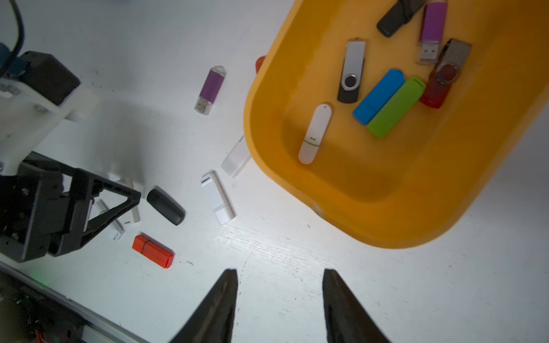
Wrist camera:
Is the purple flash drive at pixel (216, 76) on the left or right of the gripper as seen in the photo? -> Easy: left.
Should the gripper go up or down in the onboard camera view so it's aimed squarely at the metal swivel flash drive at pixel (353, 63)? -> Direction: up.
Advance the TCP 30 cm along its approach direction: would it remain short of the purple flash drive at pixel (216, 76)? Yes or no? -> no
remaining TCP advance to the metal swivel flash drive at pixel (353, 63), in cm? Round it. -> The metal swivel flash drive at pixel (353, 63): 14 cm.
End effector frame, image vertical: up or down toward the purple flash drive at pixel (216, 76)? -> The gripper should go up.
Which side would I find the metal swivel flash drive at pixel (353, 63) on relative to my fingers, left or right? -> Easy: right.
